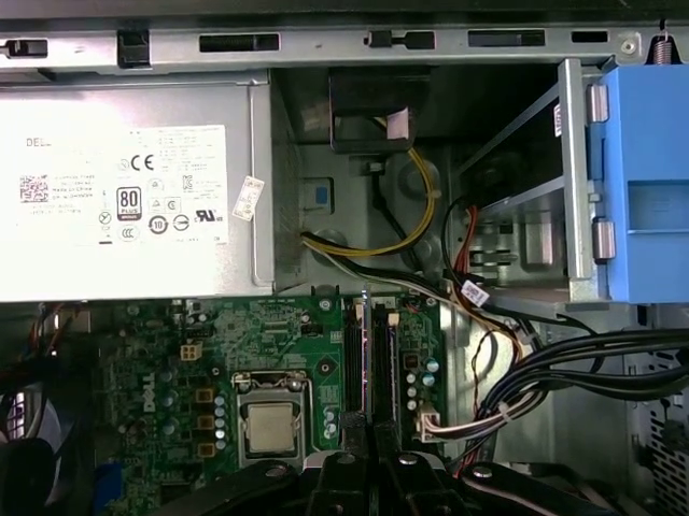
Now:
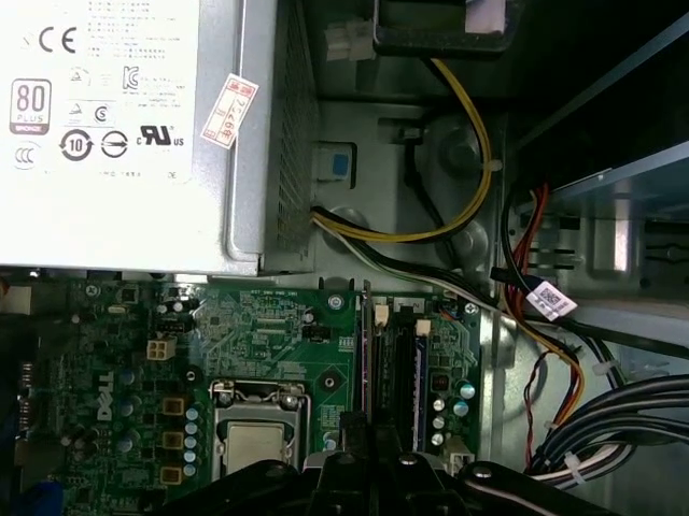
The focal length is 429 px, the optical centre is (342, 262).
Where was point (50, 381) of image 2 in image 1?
[103, 384]
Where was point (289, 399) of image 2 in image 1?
[294, 383]
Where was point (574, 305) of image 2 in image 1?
[487, 296]
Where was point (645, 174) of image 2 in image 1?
[528, 202]
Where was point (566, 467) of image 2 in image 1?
[499, 412]
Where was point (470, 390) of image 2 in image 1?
[435, 365]
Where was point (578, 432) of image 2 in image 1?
[508, 386]
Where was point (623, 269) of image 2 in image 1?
[550, 261]
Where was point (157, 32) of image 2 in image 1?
[201, 154]
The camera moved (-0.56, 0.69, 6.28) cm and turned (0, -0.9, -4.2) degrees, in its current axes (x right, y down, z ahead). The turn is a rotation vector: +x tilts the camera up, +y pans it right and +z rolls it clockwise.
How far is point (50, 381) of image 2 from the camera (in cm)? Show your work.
Same point in image 1: (103, 384)
Lens distortion: small
With the camera's turn undone = (103, 384) rotated by (0, 0.9, 4.2) degrees = (104, 366)
Shift in x = 104 − 50 = 54 px
Pixels from centre = 104 − 342 = -238 px
Depth = (focal length × move right − pixels from centre × move ahead) / shift = (429 × (-0.56) − (-238) × 6.28) / 54 = (-240.24 − (-1494.64)) / 54 = 1254.4 / 54 = 23.2 cm
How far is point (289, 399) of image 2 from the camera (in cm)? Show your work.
Same point in image 1: (294, 383)
Lens distortion: small
With the camera's turn undone = (294, 383) rotated by (0, 0.9, 4.2) degrees = (292, 379)
Shift in y = 379 − 399 = -20 px
Pixels from centre = 379 − 262 = 117 px
Depth = (focal length × move down − pixels from centre × move ahead) / shift = (429 × 0.69 − 117 × 6.28) / (-20) = (296.01 − 734.76) / (-20) = -438.75 / (-20) = 21.9 cm
